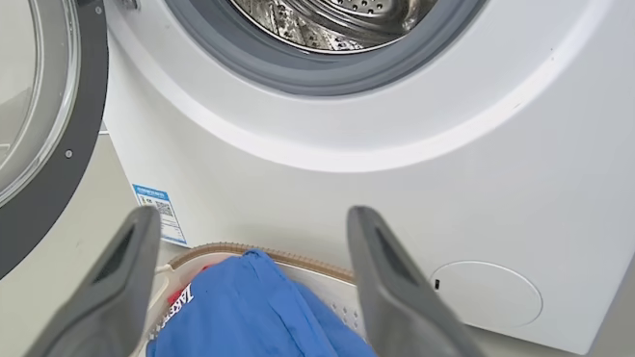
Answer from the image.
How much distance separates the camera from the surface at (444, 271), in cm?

56

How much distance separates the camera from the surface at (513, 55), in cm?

41

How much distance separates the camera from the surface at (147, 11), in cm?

51

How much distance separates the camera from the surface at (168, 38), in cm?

53

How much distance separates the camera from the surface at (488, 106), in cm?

44

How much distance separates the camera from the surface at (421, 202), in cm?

51

